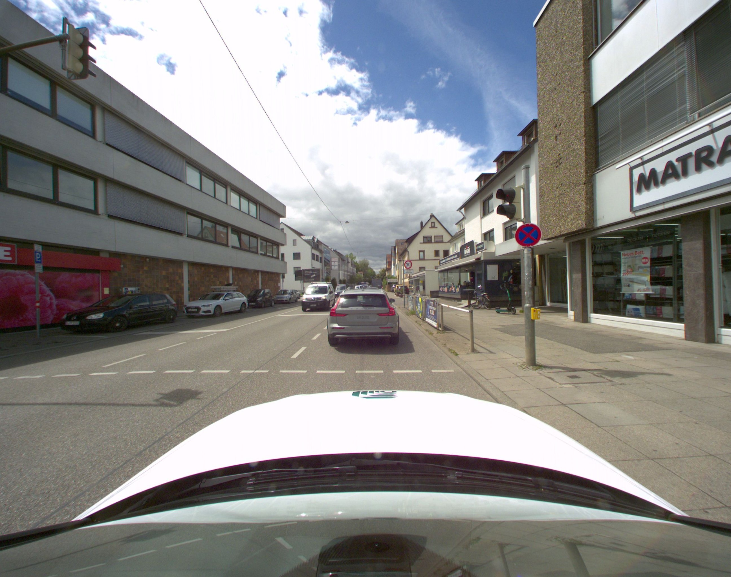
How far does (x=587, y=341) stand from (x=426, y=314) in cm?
522

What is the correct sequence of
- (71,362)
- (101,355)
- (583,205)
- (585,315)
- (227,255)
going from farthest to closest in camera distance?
(227,255), (585,315), (583,205), (101,355), (71,362)

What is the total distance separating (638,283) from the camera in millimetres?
7398

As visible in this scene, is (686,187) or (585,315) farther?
(585,315)

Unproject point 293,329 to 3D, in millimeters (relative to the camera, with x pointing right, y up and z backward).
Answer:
(-2831, -1526, -10006)

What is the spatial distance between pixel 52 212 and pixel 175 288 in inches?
298

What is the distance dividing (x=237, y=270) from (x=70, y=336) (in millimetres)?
16067

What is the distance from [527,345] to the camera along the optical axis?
20.3ft

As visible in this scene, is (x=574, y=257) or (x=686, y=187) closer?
(x=686, y=187)

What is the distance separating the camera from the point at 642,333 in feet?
22.0

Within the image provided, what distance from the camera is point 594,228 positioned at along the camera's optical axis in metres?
8.14

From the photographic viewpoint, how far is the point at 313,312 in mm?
17003

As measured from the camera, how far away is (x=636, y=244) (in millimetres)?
8203

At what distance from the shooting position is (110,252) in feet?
46.3

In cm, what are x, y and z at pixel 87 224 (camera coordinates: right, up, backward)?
(-1299, 281, -1254)

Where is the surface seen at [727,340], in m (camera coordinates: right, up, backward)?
(7.14, -1.06, -5.47)

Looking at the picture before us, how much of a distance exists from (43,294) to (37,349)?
5.71 meters

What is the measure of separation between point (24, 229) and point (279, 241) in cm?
2310

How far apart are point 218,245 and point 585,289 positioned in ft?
79.4

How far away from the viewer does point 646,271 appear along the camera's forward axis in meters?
7.17

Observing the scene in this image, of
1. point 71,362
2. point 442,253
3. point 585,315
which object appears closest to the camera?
point 71,362

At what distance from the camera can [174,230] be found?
18.2m

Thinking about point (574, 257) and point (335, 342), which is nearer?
point (335, 342)
